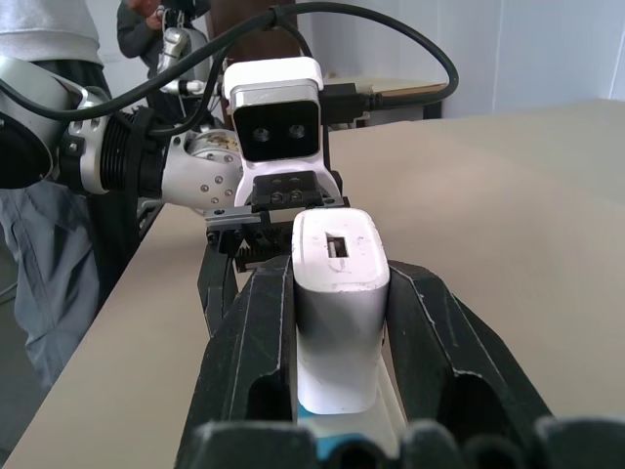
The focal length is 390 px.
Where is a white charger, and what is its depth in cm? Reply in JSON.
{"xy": [342, 274], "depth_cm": 8.7}
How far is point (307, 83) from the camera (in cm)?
17.4
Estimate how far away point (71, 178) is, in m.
0.256
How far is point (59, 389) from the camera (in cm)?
19.1
